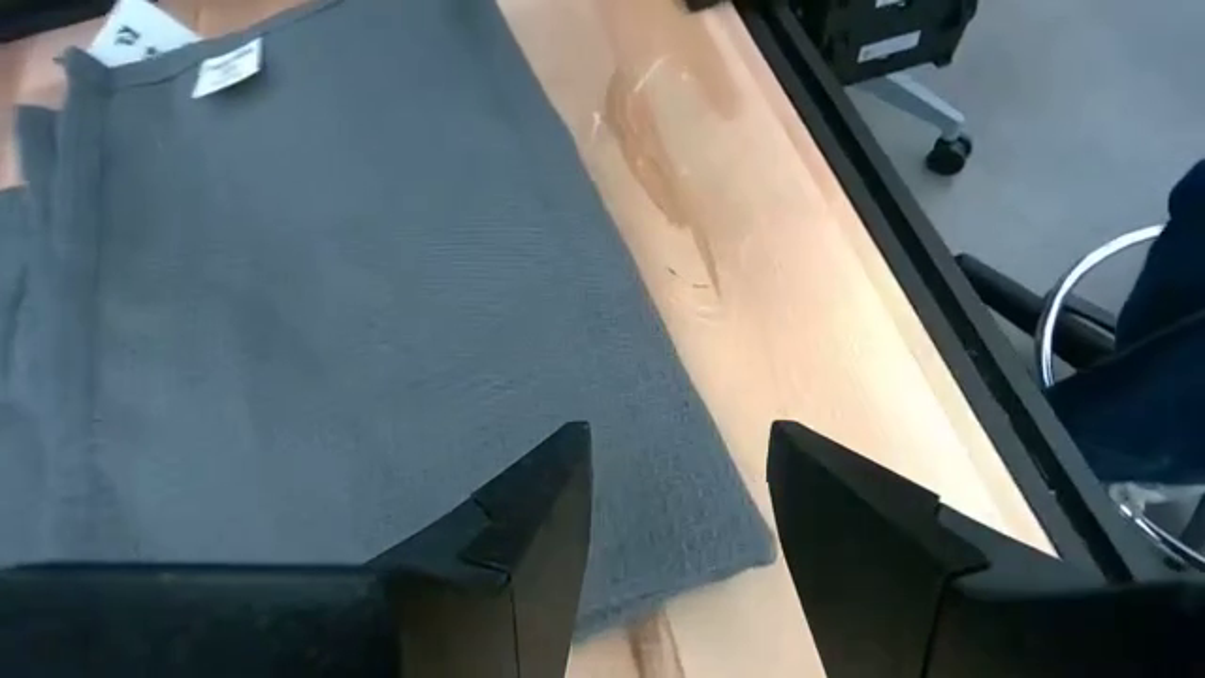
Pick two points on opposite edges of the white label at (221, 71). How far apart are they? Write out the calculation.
Real span ≈ 2.7 cm
Edge pixels: (197, 82), (261, 55)
Apparent span = √((261 - 197)² + (82 - 55)²) = 69 px
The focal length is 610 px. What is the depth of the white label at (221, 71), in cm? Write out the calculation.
Depth = focal length × real span / apparent span = 610 × 2.7 / 69 = 23.9 cm
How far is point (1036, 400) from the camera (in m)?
0.17
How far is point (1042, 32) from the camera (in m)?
1.14
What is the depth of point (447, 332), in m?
0.18
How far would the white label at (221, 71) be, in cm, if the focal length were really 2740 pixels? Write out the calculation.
Depth = focal length × real span / apparent span = 2740 × 2.7 / 69 = 107.2 cm
